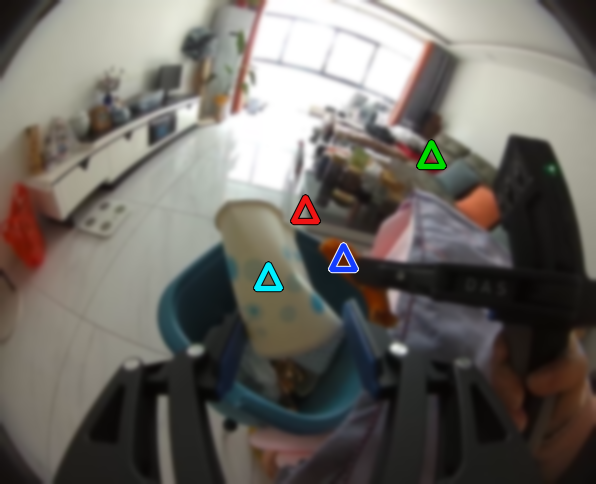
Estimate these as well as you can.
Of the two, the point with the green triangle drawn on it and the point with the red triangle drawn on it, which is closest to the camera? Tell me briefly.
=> The point with the red triangle drawn on it is closer to the camera.
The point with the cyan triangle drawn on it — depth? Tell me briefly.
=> Maybe 4.0 inches.
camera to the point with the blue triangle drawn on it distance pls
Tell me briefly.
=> 6.5 inches, roughly.
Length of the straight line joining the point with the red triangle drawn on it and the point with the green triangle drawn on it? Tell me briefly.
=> Around 94.3 inches.
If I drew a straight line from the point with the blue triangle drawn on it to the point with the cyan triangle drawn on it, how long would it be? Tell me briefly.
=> ~3.0 inches
